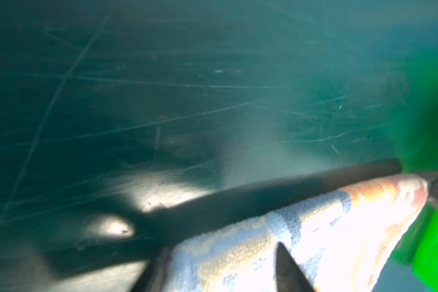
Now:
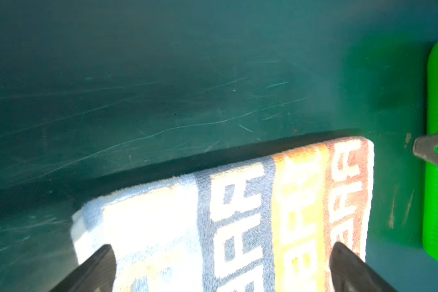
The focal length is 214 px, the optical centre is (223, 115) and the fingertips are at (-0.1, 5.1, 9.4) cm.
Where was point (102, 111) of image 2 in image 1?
[221, 114]
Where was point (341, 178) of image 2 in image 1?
[398, 216]
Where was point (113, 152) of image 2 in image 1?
[220, 163]
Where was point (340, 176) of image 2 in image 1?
[398, 215]
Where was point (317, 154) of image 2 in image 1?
[385, 193]
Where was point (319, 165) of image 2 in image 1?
[385, 203]
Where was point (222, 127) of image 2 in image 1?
[318, 146]
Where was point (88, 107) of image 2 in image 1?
[209, 108]
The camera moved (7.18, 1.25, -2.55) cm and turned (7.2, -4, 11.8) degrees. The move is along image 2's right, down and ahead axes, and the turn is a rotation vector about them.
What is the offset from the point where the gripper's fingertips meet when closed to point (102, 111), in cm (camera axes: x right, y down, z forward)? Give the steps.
Same point in image 1: (221, 114)
Lens distortion: small
Without the rotation = (221, 114) rotated by (-7.2, 4, -11.8) degrees = (239, 140)
Parallax in x = 239 - 102 = 137 px
Pixels from centre = 239 - 223 = 16 px
Depth = (focal length × move right - pixels from centre × move ahead) / parallax = (214 × 7.18 - 16 × (-2.55)) / 137 = (1536.52 - (-40.8)) / 137 = 1577.32 / 137 = 11.5 cm
Right of the camera = (x - centre x) × depth / focal length = (102 - 223) × 11.5 / 214 = -6.5 cm
Down from the camera = (y - centre y) × depth / focal length = (111 - 115) × 11.5 / 214 = -0.2 cm
From the fingertips = (right, down, depth) - fingertips = (-6.5, -0.2, 11.5) - (-0.1, 5.1, 9.4) = (-6.4, -5.3, 2.1) cm
Is that point where the fingertips would close? no
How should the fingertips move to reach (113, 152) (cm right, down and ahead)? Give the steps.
Same point in image 1: (220, 163)
Lens distortion: small
Without the rotation = (220, 163) rotated by (-7.2, 4, -11.8) degrees = (248, 190)
Parallax in x = 248 - 113 = 135 px
Pixels from centre = 248 - 223 = 25 px
Depth = (focal length × move right - pixels from centre × move ahead) / parallax = (214 × 7.18 - 25 × (-2.55)) / 135 = (1536.52 - (-63.75)) / 135 = 1600.27 / 135 = 11.9 cm
Right of the camera ≈ -6.1 cm
Down from the camera ≈ 1.9 cm
From the fingertips = (right, down, depth) - fingertips = (-6.1, 1.9, 11.9) - (-0.1, 5.1, 9.4) = (-6.0, -3.2, 2.5) cm
Is that point where the fingertips would close? no
